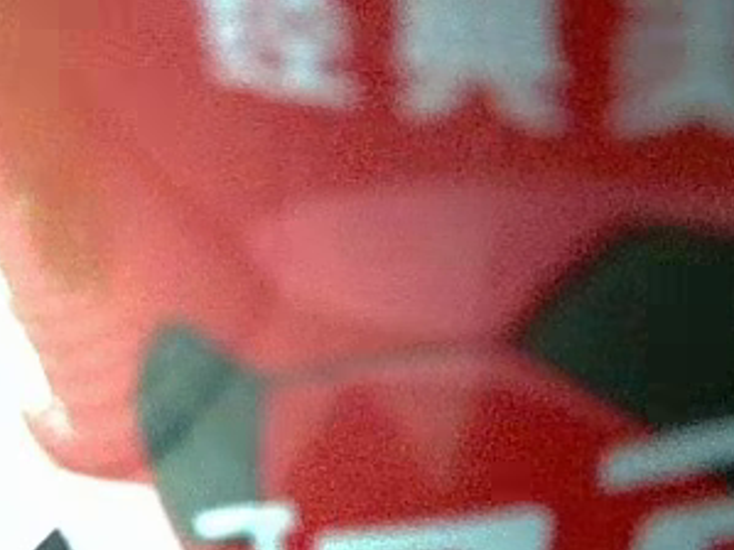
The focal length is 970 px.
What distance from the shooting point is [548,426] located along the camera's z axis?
0.04 metres

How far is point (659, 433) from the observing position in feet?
0.14

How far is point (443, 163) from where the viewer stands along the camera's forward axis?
0.126ft

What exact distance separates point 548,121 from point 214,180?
14 millimetres

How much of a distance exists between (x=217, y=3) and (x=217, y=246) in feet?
0.03

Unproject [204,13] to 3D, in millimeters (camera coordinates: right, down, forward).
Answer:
(-6, -10, 38)

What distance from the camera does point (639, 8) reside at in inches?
1.37

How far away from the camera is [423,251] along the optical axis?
0.04 metres

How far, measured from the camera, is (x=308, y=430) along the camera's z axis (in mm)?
46

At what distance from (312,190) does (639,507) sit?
21 mm

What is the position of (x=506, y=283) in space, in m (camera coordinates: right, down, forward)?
(0.006, 0.000, 0.040)

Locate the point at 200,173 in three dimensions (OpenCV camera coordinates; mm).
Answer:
(-7, -4, 41)

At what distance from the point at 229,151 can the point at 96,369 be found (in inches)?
0.63

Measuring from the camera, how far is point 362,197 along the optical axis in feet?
0.13

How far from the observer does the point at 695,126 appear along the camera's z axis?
3.7 centimetres

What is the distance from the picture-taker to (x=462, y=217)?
0.04m
